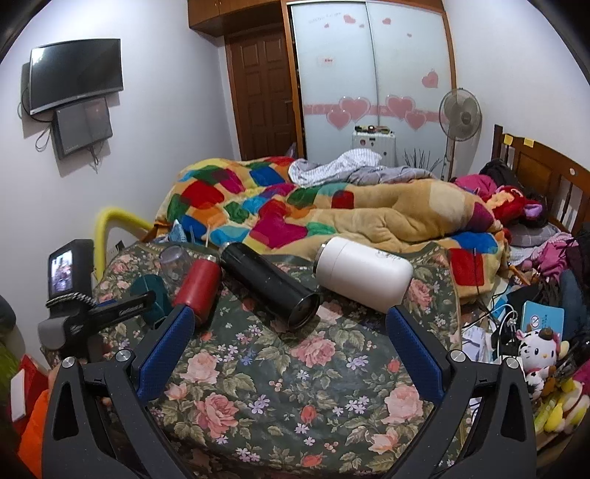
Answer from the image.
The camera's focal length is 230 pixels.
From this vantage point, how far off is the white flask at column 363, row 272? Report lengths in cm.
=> roughly 30.1cm
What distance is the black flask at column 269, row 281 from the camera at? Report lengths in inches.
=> roughly 12.8in
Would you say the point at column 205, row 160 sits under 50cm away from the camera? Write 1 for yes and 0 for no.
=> 0
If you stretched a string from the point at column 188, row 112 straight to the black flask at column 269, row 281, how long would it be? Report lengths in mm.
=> roughly 2261mm
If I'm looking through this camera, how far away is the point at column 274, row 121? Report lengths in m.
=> roughly 2.560m
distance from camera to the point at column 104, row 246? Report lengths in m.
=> roughly 1.091m
